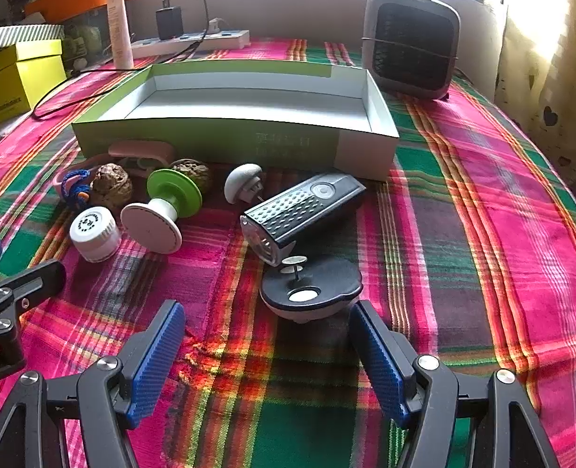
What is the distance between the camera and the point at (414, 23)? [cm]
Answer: 24.0 cm.
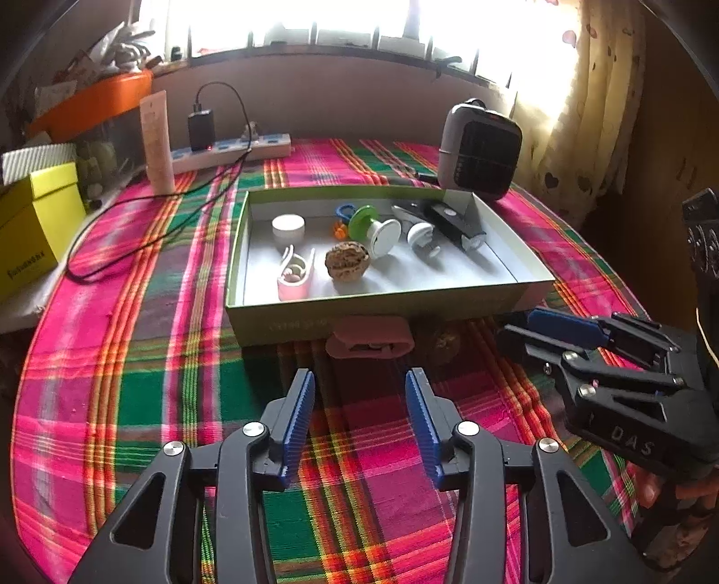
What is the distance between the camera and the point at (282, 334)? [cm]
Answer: 15.4 cm.
